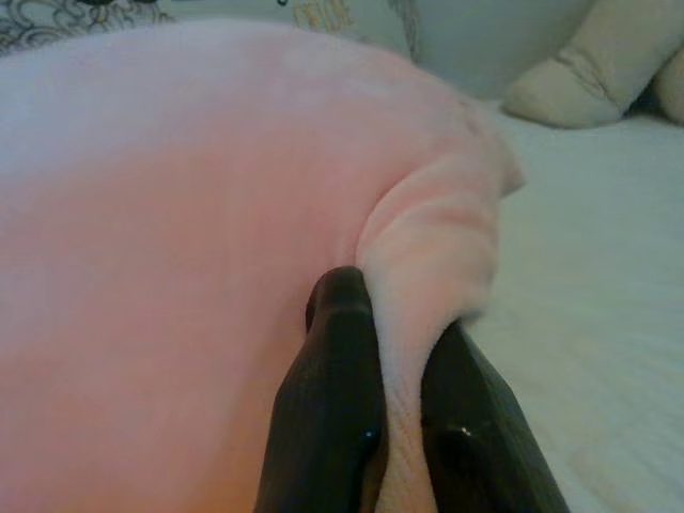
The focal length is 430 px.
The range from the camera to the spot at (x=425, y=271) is 0.078 metres.
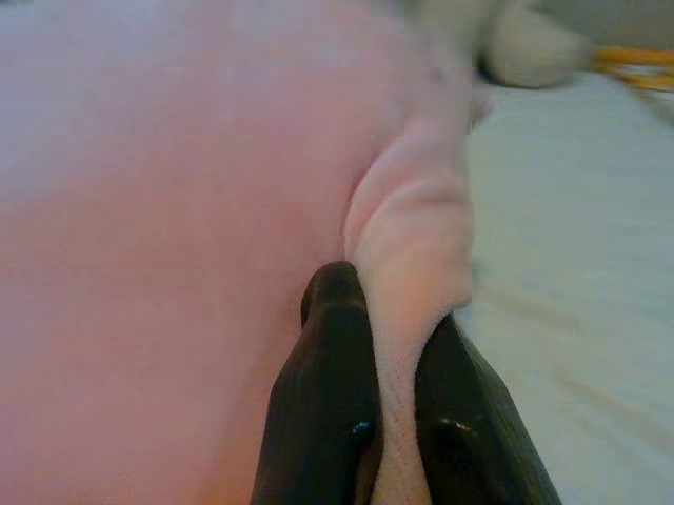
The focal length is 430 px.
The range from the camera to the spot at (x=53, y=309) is 0.091 metres.
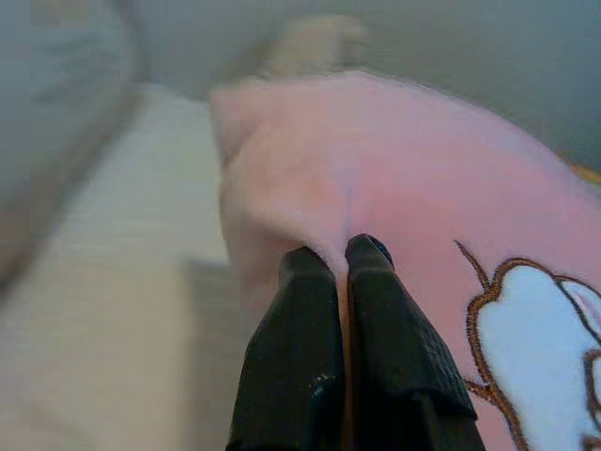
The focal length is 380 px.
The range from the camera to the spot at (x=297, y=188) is 0.115 metres.
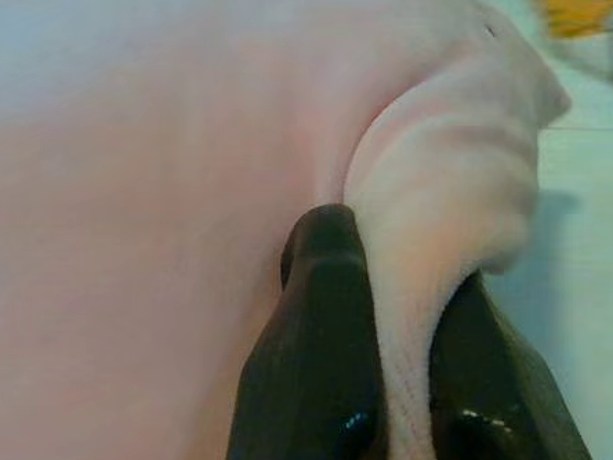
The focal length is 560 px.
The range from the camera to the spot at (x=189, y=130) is 0.118 metres.
